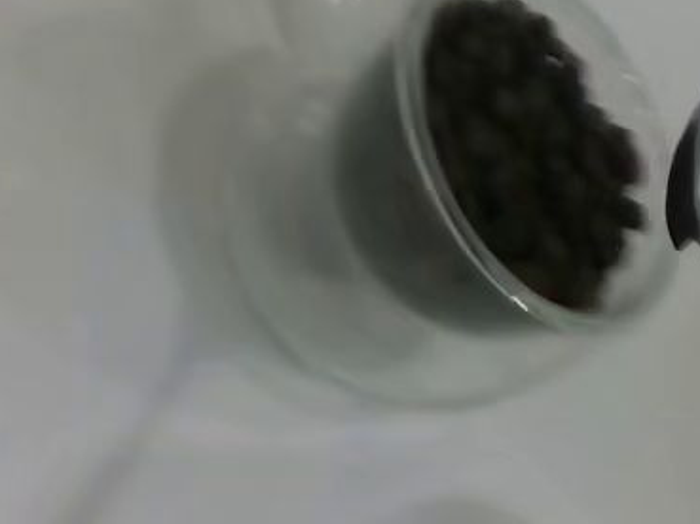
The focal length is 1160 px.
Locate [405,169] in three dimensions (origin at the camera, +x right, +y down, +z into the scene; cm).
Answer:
(1.1, -1.8, 22.8)

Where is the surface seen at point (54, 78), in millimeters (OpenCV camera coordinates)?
(-66, -41, 271)

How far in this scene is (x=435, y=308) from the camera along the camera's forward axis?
0.847 feet

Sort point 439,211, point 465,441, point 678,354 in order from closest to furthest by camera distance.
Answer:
1. point 439,211
2. point 465,441
3. point 678,354

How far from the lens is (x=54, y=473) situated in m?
0.24

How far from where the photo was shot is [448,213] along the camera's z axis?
22.5 centimetres

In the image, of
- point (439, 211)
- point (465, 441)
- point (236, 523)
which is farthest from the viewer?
point (465, 441)

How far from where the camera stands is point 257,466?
0.27m

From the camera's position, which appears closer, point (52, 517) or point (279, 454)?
point (52, 517)

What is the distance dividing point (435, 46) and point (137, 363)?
9.5 centimetres

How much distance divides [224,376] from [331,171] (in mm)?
54

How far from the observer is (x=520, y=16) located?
0.26 meters

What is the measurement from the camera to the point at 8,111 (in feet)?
0.86

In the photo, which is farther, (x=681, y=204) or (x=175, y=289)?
(x=681, y=204)

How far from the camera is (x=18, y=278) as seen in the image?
25.0 cm

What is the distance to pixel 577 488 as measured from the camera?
332 mm

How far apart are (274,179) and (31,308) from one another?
7.6 centimetres

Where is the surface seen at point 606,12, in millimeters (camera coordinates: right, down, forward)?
(94, -91, 422)

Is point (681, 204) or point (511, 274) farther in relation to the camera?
point (681, 204)

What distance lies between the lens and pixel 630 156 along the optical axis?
0.893 feet

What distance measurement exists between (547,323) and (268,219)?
88 millimetres

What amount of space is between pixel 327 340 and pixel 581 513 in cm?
9.7
